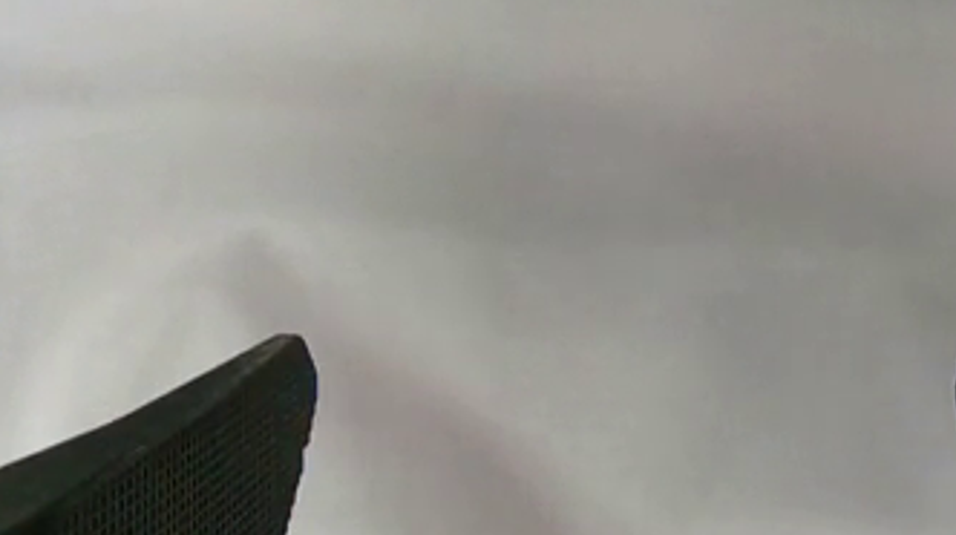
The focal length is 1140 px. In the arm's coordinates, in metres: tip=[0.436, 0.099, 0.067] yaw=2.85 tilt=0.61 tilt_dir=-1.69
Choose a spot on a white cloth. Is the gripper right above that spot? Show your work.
White cloth: pixel (637, 79)
Spot straight below the gripper: (680, 222)
Gap right in the image ~ -0.008 m
Gap up in the image ~ 0.027 m
Image right, in the arm's axes = (cos(yaw), sin(yaw)) = (cos(2.85), sin(2.85)) = (-0.958, 0.287)
Image up, in the arm's axes = (-sin(yaw), cos(yaw)) = (-0.287, -0.958)
Move = gap right * image right + gap up * image up = -0.008 * (-0.958, 0.287) + 0.027 * (-0.287, -0.958) = (0.000, -0.028) m
Target = tip + move = (0.436, 0.099) + (0.000, -0.028) = (0.436, 0.071) m
Distance to move = sqrt(0.000**2 + (-0.028)**2) = 0.028 m
Lined up (within 0.02 m)? 0.028 >= 0.02, so no
